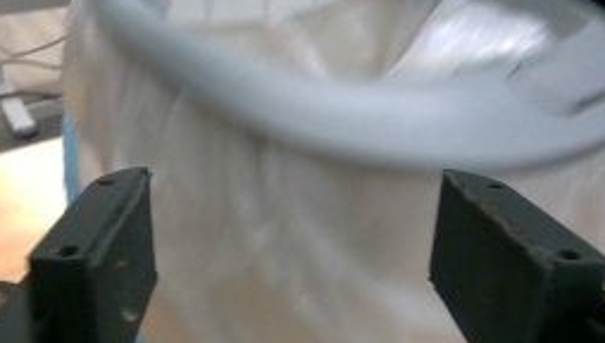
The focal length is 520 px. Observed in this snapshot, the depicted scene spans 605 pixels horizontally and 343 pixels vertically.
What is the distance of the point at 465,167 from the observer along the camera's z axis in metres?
0.13

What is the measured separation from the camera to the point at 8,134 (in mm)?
1571

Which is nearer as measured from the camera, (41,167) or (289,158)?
(289,158)

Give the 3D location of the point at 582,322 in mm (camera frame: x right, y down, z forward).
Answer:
(42, 23, 80)

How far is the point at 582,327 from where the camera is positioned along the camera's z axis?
8.0 centimetres

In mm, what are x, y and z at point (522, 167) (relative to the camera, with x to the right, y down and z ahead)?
(55, -1, 135)

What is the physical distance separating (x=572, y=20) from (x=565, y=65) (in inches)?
2.56

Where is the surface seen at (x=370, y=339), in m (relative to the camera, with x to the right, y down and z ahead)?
(0.020, 0.050, 0.152)

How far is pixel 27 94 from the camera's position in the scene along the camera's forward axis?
1.77 meters

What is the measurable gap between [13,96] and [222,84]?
72.63 inches

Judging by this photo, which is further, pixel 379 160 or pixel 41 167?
pixel 41 167

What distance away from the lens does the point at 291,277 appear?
14.8cm

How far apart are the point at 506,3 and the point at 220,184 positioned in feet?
0.58

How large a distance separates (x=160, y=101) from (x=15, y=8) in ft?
6.18

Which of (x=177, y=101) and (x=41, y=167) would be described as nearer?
(x=177, y=101)

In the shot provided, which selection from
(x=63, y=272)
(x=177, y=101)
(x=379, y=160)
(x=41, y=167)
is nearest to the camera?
(x=63, y=272)

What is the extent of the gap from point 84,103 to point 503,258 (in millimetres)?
171

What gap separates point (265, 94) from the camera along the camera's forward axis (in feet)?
0.44

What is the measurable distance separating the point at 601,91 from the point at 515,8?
0.10m

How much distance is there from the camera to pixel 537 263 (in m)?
0.08

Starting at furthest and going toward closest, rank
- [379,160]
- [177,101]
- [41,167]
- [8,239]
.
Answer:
[41,167] > [8,239] > [177,101] > [379,160]

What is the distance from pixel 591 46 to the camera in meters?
0.19

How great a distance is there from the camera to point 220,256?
0.16 metres
